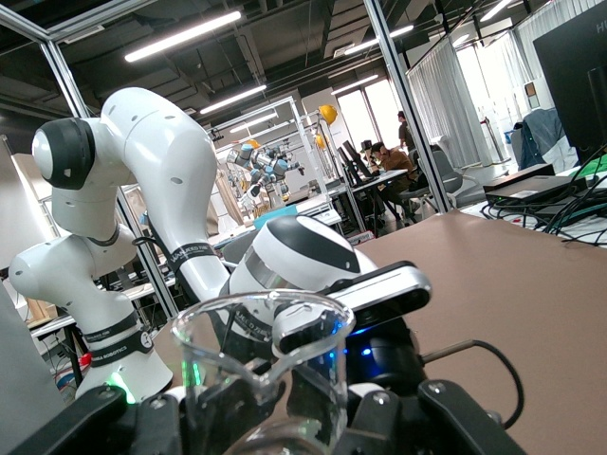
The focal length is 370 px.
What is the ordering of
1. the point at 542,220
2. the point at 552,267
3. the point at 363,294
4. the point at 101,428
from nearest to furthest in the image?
the point at 101,428, the point at 363,294, the point at 552,267, the point at 542,220

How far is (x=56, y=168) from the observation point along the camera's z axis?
50.7 cm

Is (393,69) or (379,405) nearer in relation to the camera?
(379,405)

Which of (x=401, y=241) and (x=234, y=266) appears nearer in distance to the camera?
(x=234, y=266)

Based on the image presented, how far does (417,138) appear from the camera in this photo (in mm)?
1375

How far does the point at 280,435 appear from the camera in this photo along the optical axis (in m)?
0.097

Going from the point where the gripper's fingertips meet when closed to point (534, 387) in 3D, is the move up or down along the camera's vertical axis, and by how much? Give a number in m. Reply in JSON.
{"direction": "down", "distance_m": 0.132}

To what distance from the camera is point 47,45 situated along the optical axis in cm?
132.5

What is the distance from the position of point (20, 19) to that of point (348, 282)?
152.0 cm

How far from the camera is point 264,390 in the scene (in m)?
0.100

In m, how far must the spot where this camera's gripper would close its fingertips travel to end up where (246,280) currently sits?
0.218

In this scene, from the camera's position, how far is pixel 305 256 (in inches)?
13.83

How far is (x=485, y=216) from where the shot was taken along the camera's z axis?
1210 millimetres

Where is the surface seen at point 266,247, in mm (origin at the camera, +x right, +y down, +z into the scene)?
(-38, 19, 362)

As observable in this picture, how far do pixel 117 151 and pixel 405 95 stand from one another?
1.112 metres

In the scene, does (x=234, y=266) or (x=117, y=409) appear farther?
(x=234, y=266)

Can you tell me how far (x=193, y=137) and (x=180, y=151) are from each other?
2.6cm

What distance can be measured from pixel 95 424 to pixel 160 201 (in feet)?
1.304

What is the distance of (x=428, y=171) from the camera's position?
139.9cm

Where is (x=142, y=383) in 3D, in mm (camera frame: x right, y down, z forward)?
(-353, 335, 789)

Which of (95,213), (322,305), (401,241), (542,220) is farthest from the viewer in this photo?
(401,241)

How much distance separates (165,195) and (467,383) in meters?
0.467

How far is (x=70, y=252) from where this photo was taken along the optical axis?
702mm

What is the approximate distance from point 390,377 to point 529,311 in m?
0.450

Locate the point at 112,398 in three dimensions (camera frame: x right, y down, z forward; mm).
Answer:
(-53, 46, 99)

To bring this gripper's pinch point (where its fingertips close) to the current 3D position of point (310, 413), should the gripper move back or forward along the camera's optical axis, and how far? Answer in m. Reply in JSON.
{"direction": "back", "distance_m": 0.061}

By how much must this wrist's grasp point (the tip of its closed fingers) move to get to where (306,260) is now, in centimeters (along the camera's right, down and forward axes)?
(1.2, -3.0, 18.6)
